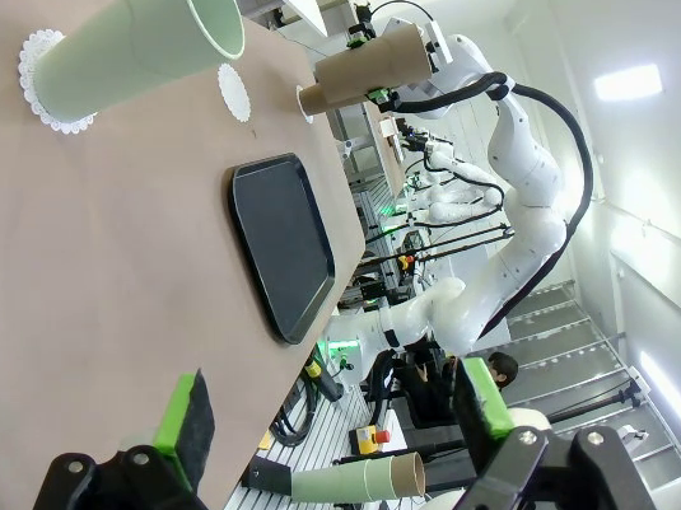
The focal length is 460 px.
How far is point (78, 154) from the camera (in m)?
0.335
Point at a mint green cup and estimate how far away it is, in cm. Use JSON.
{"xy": [144, 37], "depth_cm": 26.5}
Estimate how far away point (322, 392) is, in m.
1.054
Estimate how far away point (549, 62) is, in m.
4.091
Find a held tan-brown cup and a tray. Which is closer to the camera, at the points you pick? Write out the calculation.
Held tan-brown cup: at (365, 73), depth ≈ 66.2 cm
Tray: at (280, 244), depth ≈ 75.0 cm
Comparison: 66.2 < 75.0
Answer: held tan-brown cup
